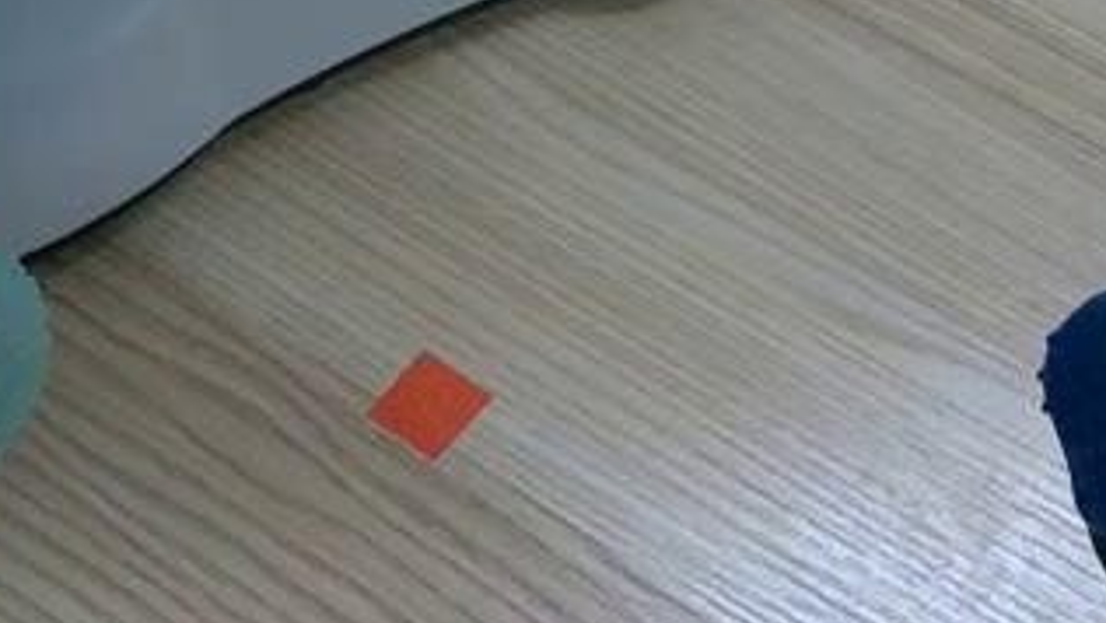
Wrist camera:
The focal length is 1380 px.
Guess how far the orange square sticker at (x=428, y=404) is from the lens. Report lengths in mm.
approximately 299 mm
